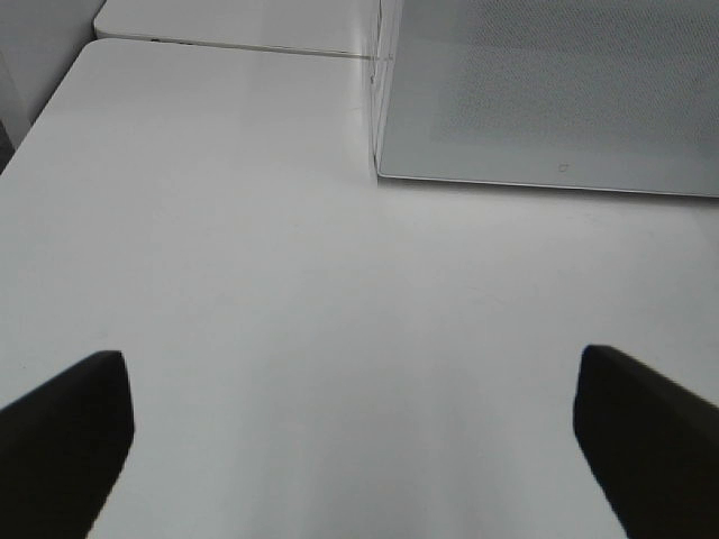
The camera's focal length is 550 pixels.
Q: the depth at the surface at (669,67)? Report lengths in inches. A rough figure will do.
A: 17
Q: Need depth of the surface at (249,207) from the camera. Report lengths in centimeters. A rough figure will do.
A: 50
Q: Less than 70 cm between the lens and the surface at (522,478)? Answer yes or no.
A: Yes
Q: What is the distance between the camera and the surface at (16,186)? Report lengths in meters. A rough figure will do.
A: 0.50
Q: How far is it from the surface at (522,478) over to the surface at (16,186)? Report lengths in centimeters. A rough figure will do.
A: 48
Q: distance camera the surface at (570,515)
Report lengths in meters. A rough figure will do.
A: 0.34
